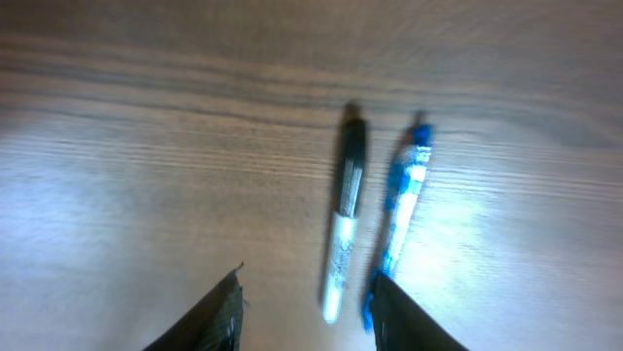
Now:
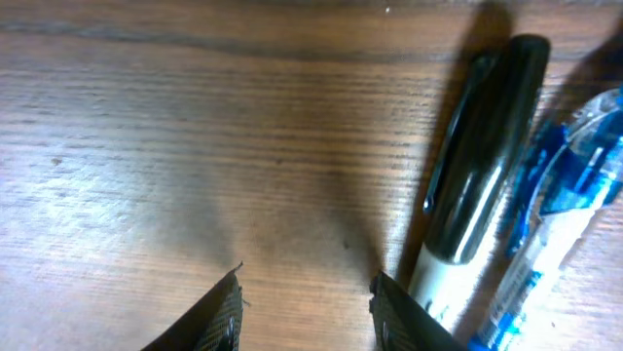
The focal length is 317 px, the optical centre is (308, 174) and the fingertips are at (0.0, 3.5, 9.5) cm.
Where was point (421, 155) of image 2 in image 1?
[329, 168]
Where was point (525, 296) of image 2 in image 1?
[393, 238]
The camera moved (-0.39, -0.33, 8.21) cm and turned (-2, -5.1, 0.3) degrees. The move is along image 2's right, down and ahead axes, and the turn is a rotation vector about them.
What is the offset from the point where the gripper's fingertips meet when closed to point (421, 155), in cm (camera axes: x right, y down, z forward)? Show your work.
In image 1: (329, 168)
Lens distortion: small
Without the rotation = (329, 168) rotated by (2, 5.1, -0.3) degrees = (358, 157)
Parallax in x = 358 - 421 = -63 px
Pixels from centre = 358 - 308 = 50 px
Depth = (focal length · move right - pixels from centre · move ahead) / parallax = (317 · (-0.39) - 50 · 8.21) / (-63) = (-123.63 - 410.5) / (-63) = -534.13 / (-63) = 8.5 cm
Right of the camera = (x - centre x) · depth / focal length = (421 - 308) · 8.5 / 317 = 3.0 cm
Down from the camera = (y - centre y) · depth / focal length = (155 - 174) · 8.5 / 317 = -0.5 cm
From the fingertips = (right, down, depth) - fingertips = (3.0, -0.5, 8.5) - (0.0, 3.5, 9.5) = (3.0, -4.0, -1.0) cm
Between the fingers? no
